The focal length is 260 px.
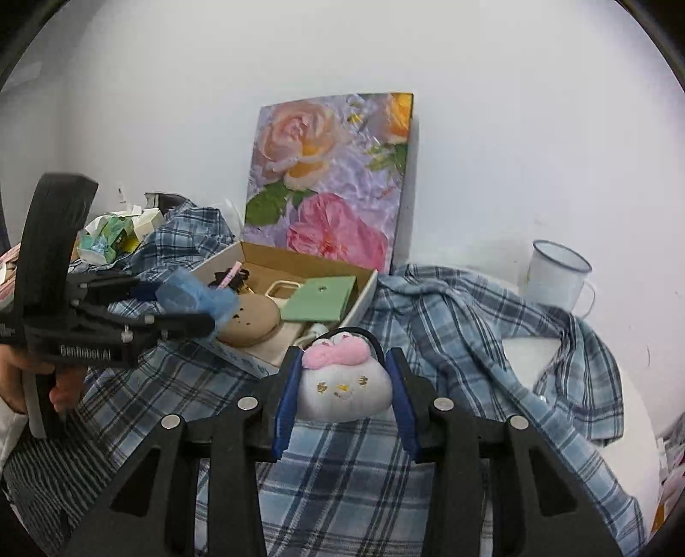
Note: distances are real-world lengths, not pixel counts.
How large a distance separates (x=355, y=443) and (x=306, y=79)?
566mm

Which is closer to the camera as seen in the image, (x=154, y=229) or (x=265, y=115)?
(x=265, y=115)

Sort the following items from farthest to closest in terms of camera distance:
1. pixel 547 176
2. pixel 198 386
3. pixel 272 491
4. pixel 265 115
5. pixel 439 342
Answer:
pixel 265 115 > pixel 547 176 > pixel 439 342 > pixel 198 386 > pixel 272 491

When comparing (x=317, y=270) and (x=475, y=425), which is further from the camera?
(x=317, y=270)

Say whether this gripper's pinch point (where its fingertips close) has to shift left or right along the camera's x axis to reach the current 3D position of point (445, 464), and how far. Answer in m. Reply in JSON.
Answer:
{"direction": "right", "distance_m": 0.024}

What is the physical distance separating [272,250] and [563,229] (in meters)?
0.514

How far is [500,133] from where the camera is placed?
1.064 ft

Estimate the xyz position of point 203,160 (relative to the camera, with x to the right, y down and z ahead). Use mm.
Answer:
(-357, -324, 557)

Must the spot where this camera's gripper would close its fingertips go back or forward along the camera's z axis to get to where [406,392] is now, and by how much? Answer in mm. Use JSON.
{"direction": "back", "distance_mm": 46}

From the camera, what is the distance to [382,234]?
1.244 ft

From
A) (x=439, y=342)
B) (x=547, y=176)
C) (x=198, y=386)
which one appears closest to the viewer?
(x=198, y=386)

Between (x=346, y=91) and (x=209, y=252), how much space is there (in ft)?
1.254

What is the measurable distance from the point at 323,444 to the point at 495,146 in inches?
18.77

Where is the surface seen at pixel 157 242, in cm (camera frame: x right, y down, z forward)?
(-37.0, -8.8, 43.1)

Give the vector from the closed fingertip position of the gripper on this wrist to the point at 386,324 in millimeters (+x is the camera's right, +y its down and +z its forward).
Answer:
(51, 9, 175)

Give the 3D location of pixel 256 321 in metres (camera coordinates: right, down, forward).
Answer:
(-0.091, 0.039, 0.271)

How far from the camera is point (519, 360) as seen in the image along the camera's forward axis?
250mm

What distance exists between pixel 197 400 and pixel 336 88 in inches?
20.44

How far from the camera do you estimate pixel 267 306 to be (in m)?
0.293

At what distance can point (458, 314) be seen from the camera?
26.1 centimetres

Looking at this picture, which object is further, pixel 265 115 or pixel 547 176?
pixel 265 115

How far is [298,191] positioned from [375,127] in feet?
0.546

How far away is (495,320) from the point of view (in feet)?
0.963

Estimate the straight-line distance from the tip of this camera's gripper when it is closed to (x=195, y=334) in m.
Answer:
0.105

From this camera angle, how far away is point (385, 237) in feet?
1.243

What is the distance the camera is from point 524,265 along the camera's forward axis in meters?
0.406

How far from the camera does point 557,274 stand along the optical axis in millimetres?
268
